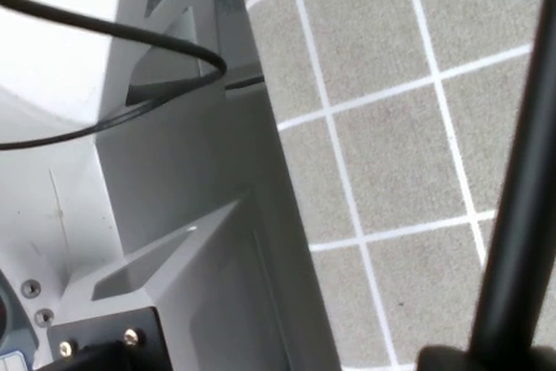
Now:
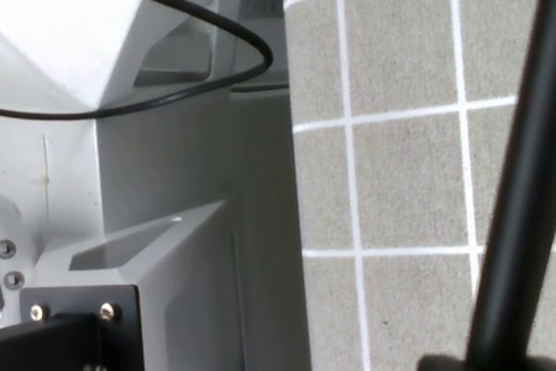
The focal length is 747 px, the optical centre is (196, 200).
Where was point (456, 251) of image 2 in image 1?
[456, 222]
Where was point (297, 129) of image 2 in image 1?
[280, 127]
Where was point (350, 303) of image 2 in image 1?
[363, 290]
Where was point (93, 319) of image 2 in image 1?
[119, 347]
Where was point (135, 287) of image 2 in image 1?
[153, 308]
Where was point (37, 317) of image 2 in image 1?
[67, 353]
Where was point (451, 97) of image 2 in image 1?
[423, 69]
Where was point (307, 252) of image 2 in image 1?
[313, 247]
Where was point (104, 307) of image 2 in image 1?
[127, 333]
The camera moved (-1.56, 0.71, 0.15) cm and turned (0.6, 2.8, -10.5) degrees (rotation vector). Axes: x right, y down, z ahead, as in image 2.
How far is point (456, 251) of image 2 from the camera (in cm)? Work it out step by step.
Match in image 1: (456, 222)
Lens distortion: small
Without the rotation = (456, 222) rotated by (-0.6, -2.8, 10.5) degrees = (407, 272)
Shift in x = 407 - 456 = -49 px
Pixels from centre = 407 - 196 = 211 px
Depth = (focal length · move right - pixels from centre · move ahead) / shift = (747 · (-1.56) - 211 · 0.15) / (-49) = (-1165.32 - 31.65) / (-49) = -1196.97 / (-49) = 24.4 cm
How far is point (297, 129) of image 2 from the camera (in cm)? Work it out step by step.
Match in image 1: (280, 127)
Lens distortion: small
Without the rotation = (280, 127) rotated by (-0.6, -2.8, 10.5) degrees = (254, 148)
Shift in x = 254 - 297 = -43 px
Pixels from centre = 254 - 196 = 58 px
Depth = (focal length · move right - pixels from centre · move ahead) / shift = (747 · (-1.56) - 58 · 0.15) / (-43) = (-1165.32 - 8.7) / (-43) = -1174.02 / (-43) = 27.3 cm
